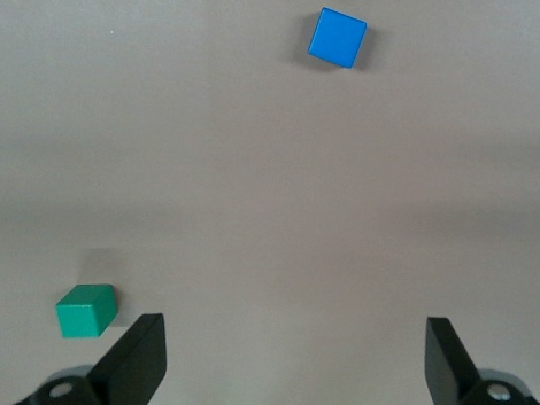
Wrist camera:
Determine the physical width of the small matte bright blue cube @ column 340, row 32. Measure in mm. About 48 millimeters.
